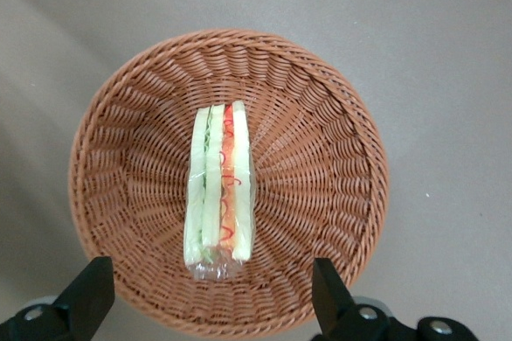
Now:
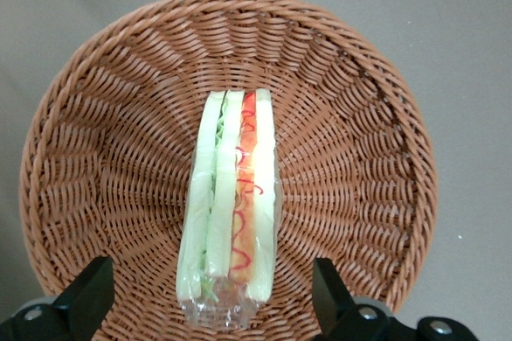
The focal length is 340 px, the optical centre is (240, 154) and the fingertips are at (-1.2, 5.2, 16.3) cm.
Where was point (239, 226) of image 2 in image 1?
[224, 210]
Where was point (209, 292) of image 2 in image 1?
[206, 258]
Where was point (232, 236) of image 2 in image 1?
[220, 217]
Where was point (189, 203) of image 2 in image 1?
[188, 198]
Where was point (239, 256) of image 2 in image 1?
[225, 231]
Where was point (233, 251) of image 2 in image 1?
[221, 228]
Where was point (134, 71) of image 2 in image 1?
[139, 102]
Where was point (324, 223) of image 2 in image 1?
[306, 198]
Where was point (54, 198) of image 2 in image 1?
[96, 206]
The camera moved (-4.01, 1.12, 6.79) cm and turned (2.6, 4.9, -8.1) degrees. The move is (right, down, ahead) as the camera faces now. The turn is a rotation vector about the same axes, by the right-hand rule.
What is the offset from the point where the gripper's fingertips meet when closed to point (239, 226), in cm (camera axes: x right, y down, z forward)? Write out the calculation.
Match in image 1: (224, 210)
Lens distortion: small
Corrected for the turn = (224, 210) rotated by (-2.6, -4.9, 8.1) degrees = (186, 222)
Disparity in x = 186 - 239 = -53 px
Pixels from centre = 186 - 240 = -54 px
Depth = (focal length * move right - pixels from centre * move ahead) / disparity = (340 * (-4.01) - (-54) * 6.79) / (-53) = (-1363.4 - (-366.66)) / (-53) = -996.74 / (-53) = 18.8 cm
Right of the camera = (x - centre x) * depth / focal length = (239 - 240) * 18.8 / 340 = -0.1 cm
Down from the camera = (y - centre y) * depth / focal length = (226 - 154) * 18.8 / 340 = 4.0 cm
From the fingertips = (right, down, depth) - fingertips = (-0.1, 4.0, 18.8) - (-1.2, 5.2, 16.3) = (1.1, -1.2, 2.5) cm
Would closing now pinch that exact spot? no
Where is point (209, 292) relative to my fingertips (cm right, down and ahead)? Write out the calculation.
Match in image 1: (206, 258)
Lens distortion: small
Corrected for the turn = (206, 258) rotated by (-2.6, -4.9, 8.1) degrees = (160, 269)
Disparity in x = 160 - 209 = -49 px
Pixels from centre = 160 - 240 = -80 px
Depth = (focal length * move right - pixels from centre * move ahead) / disparity = (340 * (-4.01) - (-80) * 6.79) / (-49) = (-1363.4 - (-543.2)) / (-49) = -820.2 / (-49) = 16.7 cm
Right of the camera = (x - centre x) * depth / focal length = (209 - 240) * 16.7 / 340 = -1.5 cm
Down from the camera = (y - centre y) * depth / focal length = (292 - 154) * 16.7 / 340 = 6.8 cm
From the fingertips = (right, down, depth) - fingertips = (-1.5, 6.8, 16.7) - (-1.2, 5.2, 16.3) = (-0.3, 1.6, 0.4) cm
Would closing now pinch that exact spot? maybe
